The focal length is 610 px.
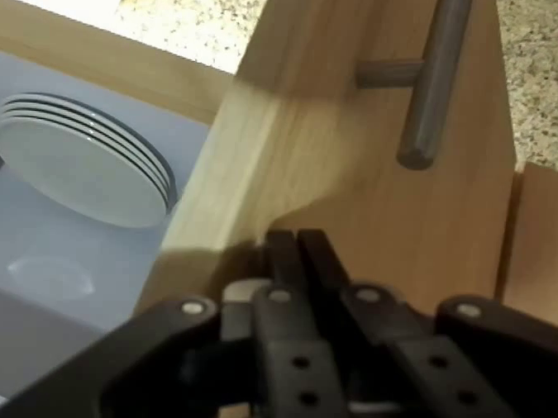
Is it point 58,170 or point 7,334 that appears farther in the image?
point 7,334

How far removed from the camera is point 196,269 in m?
0.150

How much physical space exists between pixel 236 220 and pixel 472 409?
0.254ft

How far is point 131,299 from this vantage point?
30.03 inches

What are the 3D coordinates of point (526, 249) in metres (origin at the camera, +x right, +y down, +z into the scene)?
(0.204, 0.035, 0.548)

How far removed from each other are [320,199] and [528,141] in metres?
0.864

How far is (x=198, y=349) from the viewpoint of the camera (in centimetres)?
11.5

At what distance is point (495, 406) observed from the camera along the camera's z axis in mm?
93

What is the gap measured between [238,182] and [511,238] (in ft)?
1.453

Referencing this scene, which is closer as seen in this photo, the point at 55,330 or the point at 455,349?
the point at 455,349

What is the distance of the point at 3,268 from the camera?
755mm

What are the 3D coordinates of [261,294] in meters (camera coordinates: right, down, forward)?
(-0.004, 0.018, 0.129)

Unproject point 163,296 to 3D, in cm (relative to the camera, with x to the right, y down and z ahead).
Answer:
(-2.9, 2.2, 14.7)

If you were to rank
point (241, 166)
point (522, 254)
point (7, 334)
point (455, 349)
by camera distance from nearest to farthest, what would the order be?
point (455, 349) → point (241, 166) → point (522, 254) → point (7, 334)

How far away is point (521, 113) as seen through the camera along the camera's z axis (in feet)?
3.258

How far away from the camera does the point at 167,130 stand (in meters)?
0.603

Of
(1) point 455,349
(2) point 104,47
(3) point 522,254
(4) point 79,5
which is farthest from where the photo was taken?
(4) point 79,5

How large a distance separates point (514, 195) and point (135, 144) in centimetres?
35.6

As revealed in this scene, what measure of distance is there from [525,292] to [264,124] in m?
0.429

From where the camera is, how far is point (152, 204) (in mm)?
658

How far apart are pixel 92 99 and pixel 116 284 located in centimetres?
27.1

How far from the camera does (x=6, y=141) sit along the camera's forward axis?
0.646 metres
